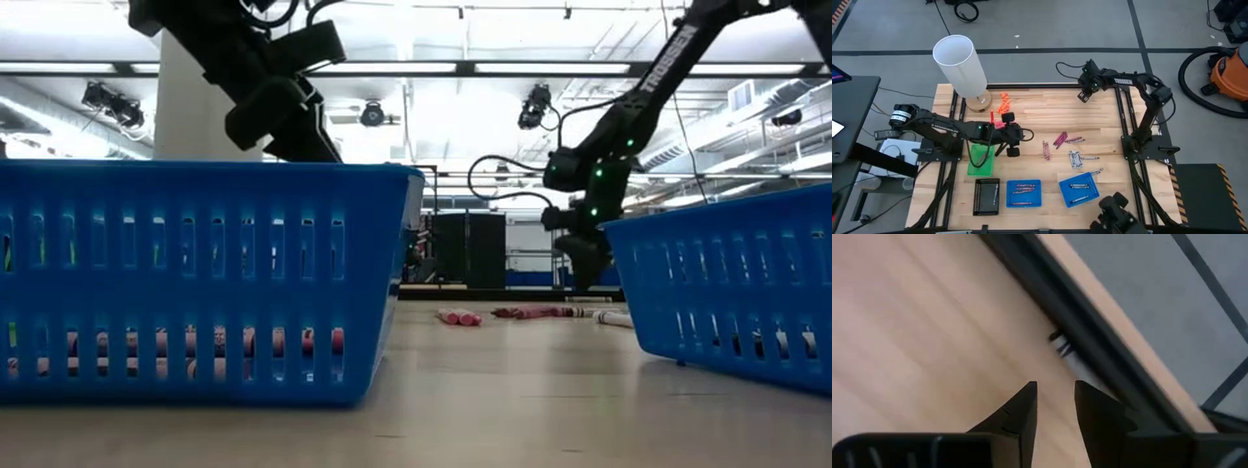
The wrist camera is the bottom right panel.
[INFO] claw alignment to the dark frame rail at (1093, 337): right by 2.0 cm and up by 2.1 cm
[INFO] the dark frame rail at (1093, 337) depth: 12.0 cm
